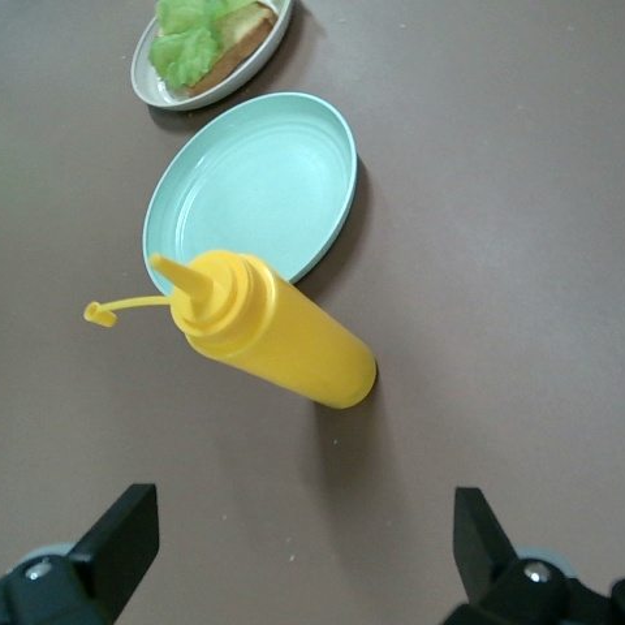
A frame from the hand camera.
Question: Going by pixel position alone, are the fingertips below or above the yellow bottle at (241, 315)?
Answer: below

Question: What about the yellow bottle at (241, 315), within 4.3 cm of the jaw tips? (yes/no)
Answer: no

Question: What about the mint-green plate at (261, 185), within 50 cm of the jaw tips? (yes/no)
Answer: yes

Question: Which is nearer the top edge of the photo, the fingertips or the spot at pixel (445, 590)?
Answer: the fingertips

